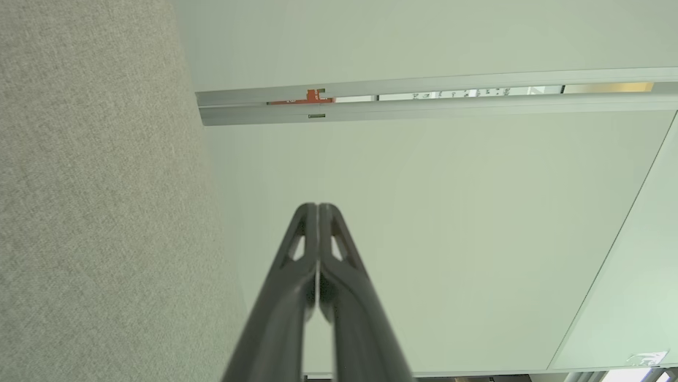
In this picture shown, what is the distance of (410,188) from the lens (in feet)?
2.805

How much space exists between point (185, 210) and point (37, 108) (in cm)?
17.9

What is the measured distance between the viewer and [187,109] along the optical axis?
357mm

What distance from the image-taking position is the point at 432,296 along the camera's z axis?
104.8 centimetres

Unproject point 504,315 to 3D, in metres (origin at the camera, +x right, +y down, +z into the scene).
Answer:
(0.490, 0.368, 1.098)

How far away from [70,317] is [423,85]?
68.9cm

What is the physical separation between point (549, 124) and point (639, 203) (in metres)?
0.343

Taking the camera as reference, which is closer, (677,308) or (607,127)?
(607,127)

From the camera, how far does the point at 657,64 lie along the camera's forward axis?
28.24 inches

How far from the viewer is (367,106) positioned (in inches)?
29.32

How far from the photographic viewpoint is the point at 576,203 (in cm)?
89.2

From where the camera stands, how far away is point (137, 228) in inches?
9.84

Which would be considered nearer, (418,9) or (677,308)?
(418,9)

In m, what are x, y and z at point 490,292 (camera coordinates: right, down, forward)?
(0.427, 0.286, 1.045)

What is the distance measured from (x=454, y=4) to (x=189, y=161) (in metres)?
0.555

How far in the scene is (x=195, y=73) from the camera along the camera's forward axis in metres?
0.690

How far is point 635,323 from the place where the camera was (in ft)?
3.629

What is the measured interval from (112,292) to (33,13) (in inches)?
6.53

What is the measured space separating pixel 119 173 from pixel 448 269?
0.912 metres

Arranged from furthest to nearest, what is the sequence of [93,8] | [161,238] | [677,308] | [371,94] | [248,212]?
[677,308] > [248,212] > [371,94] > [161,238] > [93,8]

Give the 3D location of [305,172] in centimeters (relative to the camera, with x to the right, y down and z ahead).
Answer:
(-7.9, -4.5, 82.1)

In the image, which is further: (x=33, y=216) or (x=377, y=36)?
(x=377, y=36)

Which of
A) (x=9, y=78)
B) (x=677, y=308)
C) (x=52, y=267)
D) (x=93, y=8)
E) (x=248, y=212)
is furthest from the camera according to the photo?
(x=677, y=308)
